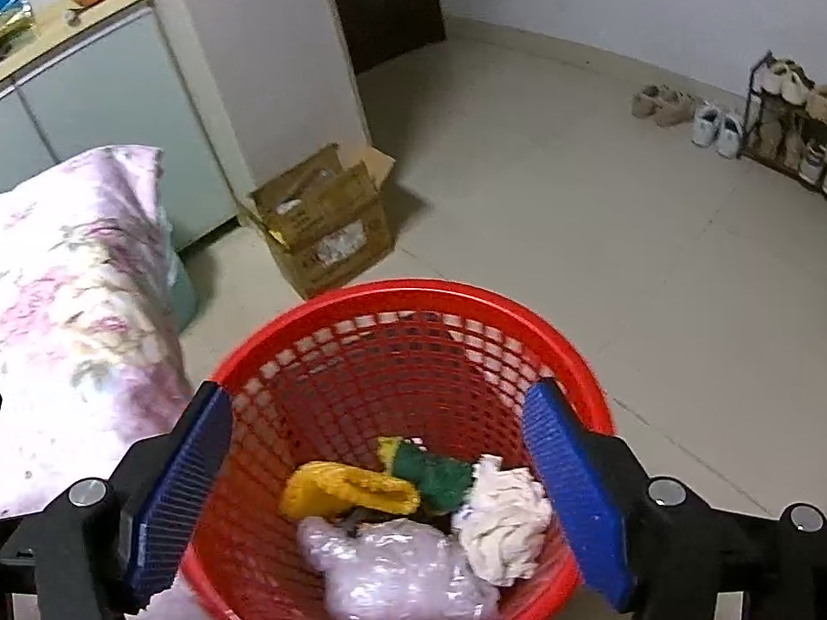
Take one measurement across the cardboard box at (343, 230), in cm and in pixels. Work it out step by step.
True size: about 30.4 cm
Edge pixels: (301, 161), (367, 269)
Apparent size = sqrt((367 - 301)^2 + (269 - 161)^2) = 127 px
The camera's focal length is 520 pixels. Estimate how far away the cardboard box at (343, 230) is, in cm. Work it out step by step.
Distance = focal length * true size / apparent size = 520 * 30.4 / 127 = 124.5 cm
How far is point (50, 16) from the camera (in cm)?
126.9
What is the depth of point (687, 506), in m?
0.07
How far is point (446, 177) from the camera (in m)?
1.50
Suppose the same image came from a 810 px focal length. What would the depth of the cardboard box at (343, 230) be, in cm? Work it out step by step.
Distance = focal length * true size / apparent size = 810 * 30.4 / 127 = 193.9 cm
